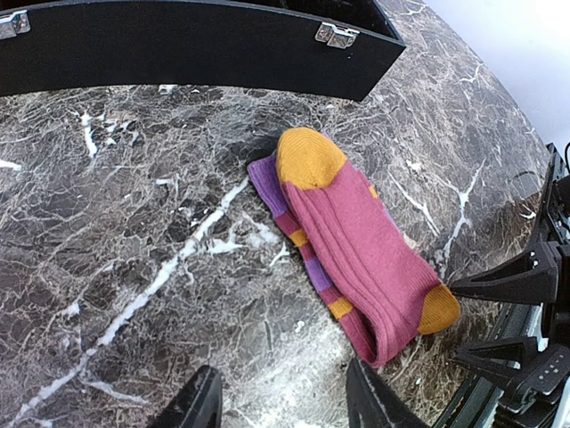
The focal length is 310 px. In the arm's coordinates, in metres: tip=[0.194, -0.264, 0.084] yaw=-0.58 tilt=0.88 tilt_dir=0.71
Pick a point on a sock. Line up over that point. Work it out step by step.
Sock: pixel (388, 283)
Going straight down, the gripper lands at: (238, 361)
Gap right in the picture ≈ 0.096 m
Gap up in the picture ≈ 0.046 m
Picture right, in the arm's axes = (cos(yaw), sin(yaw)) = (cos(-0.58), sin(-0.58)) = (0.836, -0.548)
Picture up, in the arm's axes = (-sin(yaw), cos(yaw)) = (0.548, 0.836)
Move = gap right * picture right + gap up * picture up = 0.096 * (0.836, -0.548) + 0.046 * (0.548, 0.836) = (0.105, -0.014) m
Target = tip + move = (0.194, -0.264) + (0.105, -0.014) = (0.299, -0.278) m
Distance to move = sqrt(0.105^2 + (-0.014)^2) = 0.106 m
Lined up to begin with (within 0.02 m)? 0.106 >= 0.02, so no
